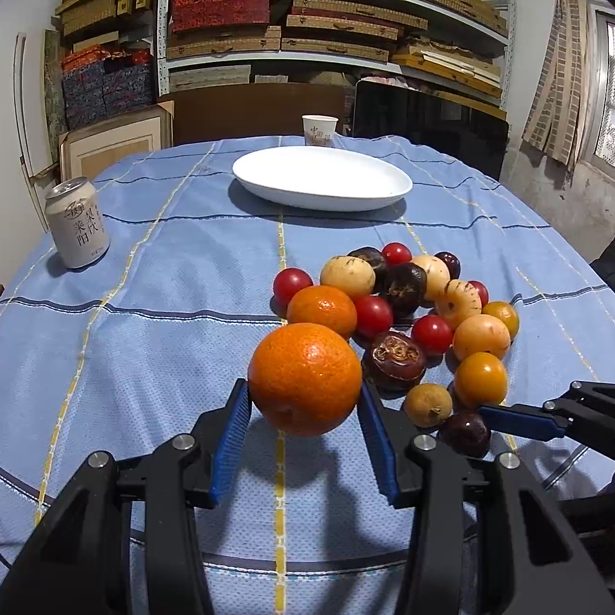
Query: What's the grasp width for the large orange located at x=306, y=379? A rough figure will do. Reply in plain English.
Result: Width-wise, the large orange located at x=306, y=379 comes in at 4 centimetres.
Query: So how far away from us is the white plate located at x=320, y=178 in this picture? A rough figure will do. Reply in plain English.
Result: The white plate located at x=320, y=178 has a depth from the camera of 42 centimetres.
Query: Is the blue tablecloth located at x=140, y=362 farther from the camera than the dark fruit located at x=463, y=433, or is it the other way around? Reply in plain English.
Result: In terms of distance to the camera, between the blue tablecloth located at x=140, y=362 and the dark fruit located at x=463, y=433 the larger belongs to the blue tablecloth.
Query: For this photo, is the large orange located at x=306, y=379 or the drink can located at x=77, y=223 closer to the camera? Reply in plain English.
Result: Of the large orange located at x=306, y=379 and the drink can located at x=77, y=223, the lower depth value goes to the large orange.
